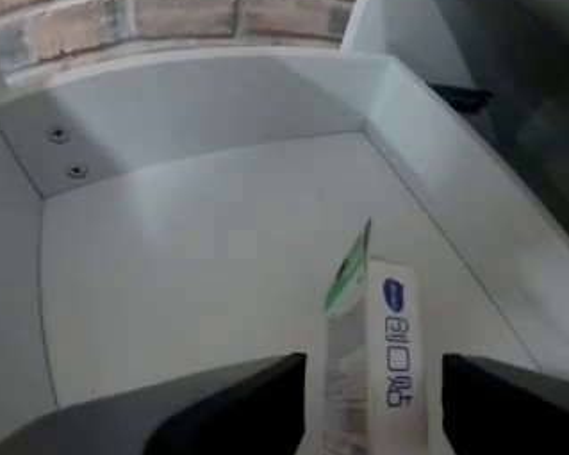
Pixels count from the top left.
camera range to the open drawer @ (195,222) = 18.8 centimetres
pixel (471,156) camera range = 15.8 centimetres
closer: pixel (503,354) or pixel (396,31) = pixel (503,354)
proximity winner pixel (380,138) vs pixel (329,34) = pixel (380,138)
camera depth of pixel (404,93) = 19.9 centimetres
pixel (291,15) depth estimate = 28.8 centimetres
